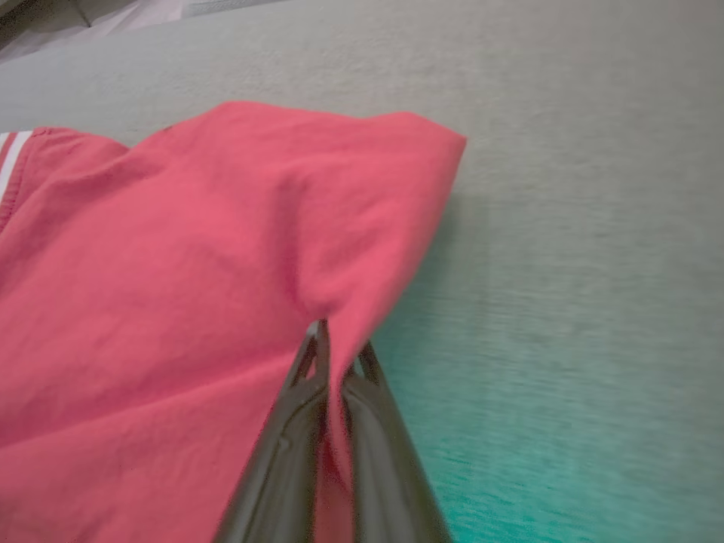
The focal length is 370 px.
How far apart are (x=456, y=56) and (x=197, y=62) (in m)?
0.17

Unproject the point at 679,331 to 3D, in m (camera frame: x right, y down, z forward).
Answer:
(0.092, 0.017, 0.112)

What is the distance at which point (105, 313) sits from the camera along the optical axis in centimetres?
12.1

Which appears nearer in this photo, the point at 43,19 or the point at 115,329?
the point at 115,329

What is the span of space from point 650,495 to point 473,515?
4.5 centimetres

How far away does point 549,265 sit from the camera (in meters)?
0.13

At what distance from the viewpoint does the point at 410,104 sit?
18.5cm

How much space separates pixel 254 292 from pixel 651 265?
126mm

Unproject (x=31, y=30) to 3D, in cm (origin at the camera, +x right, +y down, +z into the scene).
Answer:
(-169.8, -125.3, 179.6)

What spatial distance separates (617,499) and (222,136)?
17.1 cm

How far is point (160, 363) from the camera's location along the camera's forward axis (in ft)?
0.36

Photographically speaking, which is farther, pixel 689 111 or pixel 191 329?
pixel 689 111

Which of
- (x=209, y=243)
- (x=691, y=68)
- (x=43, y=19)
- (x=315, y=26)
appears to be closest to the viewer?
(x=209, y=243)

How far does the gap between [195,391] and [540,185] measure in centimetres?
14.0

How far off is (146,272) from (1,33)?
9.628ft

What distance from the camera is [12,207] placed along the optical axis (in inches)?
6.38

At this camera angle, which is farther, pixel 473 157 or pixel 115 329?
pixel 473 157

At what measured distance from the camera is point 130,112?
0.755 feet

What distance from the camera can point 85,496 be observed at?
0.09m

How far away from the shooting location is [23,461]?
10.0cm

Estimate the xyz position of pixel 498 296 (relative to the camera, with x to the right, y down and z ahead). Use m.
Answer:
(0.044, 0.008, 0.125)

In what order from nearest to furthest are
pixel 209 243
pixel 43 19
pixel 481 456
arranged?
pixel 481 456, pixel 209 243, pixel 43 19

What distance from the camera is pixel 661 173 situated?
0.469 feet
